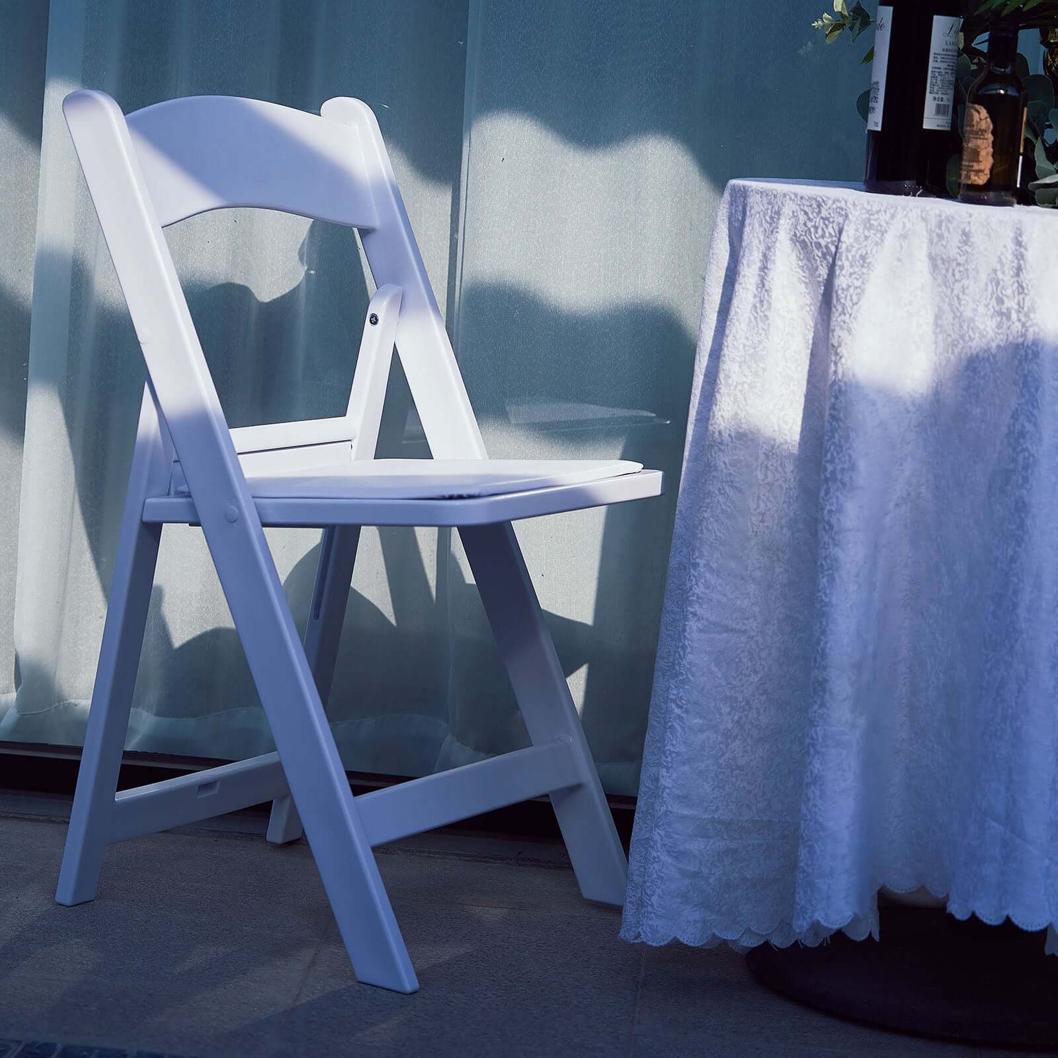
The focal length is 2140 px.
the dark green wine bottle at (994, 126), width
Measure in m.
approximately 0.05 m

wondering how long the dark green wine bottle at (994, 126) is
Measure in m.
approximately 0.15 m

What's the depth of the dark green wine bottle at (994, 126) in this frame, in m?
approximately 1.81 m

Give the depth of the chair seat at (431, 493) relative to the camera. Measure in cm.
approximately 180 cm

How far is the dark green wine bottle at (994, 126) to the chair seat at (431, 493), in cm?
approximately 57 cm

